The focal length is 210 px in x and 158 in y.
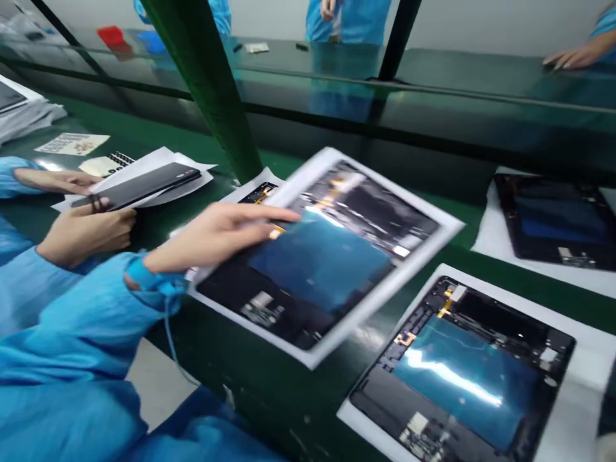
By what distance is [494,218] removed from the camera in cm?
38.3

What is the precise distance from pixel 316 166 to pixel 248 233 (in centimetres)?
11.7

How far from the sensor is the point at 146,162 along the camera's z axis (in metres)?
0.450

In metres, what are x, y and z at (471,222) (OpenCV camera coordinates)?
(0.287, -0.019, 0.391)

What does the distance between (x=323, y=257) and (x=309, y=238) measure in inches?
1.22

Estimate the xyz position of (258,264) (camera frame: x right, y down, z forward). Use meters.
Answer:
(-0.054, 0.048, 0.221)

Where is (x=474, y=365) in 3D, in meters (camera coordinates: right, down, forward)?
(0.191, 0.205, 0.250)

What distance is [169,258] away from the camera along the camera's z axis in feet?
0.549

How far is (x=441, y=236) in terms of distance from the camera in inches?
9.72

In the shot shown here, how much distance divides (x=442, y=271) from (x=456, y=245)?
0.074 m

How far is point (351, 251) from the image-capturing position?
0.231 metres

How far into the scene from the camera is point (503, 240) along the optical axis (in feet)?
1.174

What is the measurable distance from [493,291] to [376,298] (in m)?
0.188

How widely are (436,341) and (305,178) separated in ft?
1.002

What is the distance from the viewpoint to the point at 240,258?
219 millimetres

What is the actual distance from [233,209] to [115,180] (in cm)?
43.9

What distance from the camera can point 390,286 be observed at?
0.778ft

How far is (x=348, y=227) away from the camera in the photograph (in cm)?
23.0
